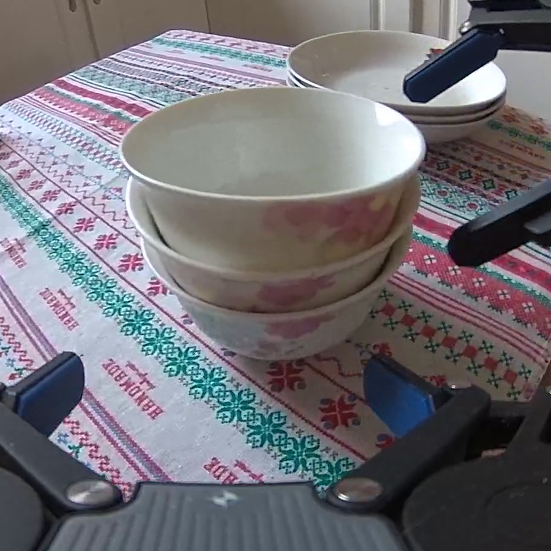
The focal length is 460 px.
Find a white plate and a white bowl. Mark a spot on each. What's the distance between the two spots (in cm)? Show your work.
White plate: at (360, 63), depth: about 39.5 cm
White bowl: at (265, 179), depth: about 21.3 cm
Gap in the image plane: about 18.2 cm
Depth gap = 39.5 - 21.3 = 18.2 cm
Total distance = sqrt(gap in the image plane^2 + depth gap^2) = sqrt(18.2^2 + 18.2^2) = 25.7 cm
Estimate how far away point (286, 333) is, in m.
0.15
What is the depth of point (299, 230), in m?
0.12
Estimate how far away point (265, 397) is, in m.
0.18
